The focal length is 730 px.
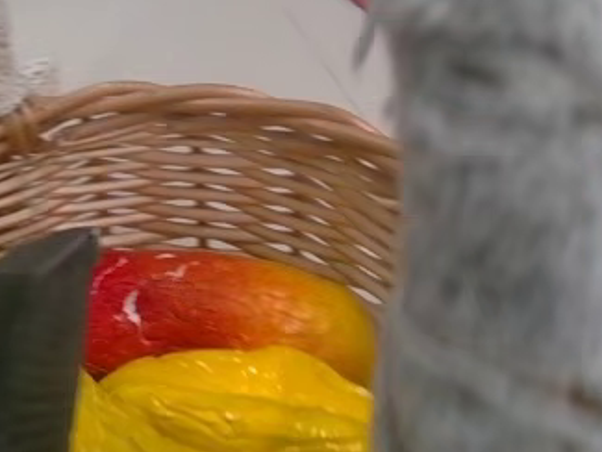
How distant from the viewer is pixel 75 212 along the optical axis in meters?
0.219

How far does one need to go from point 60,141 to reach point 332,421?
0.357ft

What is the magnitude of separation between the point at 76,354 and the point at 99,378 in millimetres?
126

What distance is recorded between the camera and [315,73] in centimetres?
44.4

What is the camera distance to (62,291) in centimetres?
8.4

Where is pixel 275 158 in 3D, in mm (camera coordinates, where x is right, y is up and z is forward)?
(-8, 21, 223)

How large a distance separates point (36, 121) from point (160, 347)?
0.241 feet

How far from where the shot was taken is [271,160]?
0.223 meters

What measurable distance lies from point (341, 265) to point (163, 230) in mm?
58

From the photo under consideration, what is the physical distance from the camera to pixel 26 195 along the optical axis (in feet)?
0.687

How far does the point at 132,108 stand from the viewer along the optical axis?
20.7 cm

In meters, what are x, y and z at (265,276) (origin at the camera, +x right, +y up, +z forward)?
(-0.011, -0.015, 0.221)

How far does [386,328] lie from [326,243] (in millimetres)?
157

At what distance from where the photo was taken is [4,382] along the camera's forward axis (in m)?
0.066

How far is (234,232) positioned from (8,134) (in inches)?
3.06

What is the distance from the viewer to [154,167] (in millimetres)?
223

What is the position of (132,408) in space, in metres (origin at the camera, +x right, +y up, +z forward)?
(-0.040, -0.043, 0.171)

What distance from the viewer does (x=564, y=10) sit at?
6.7cm
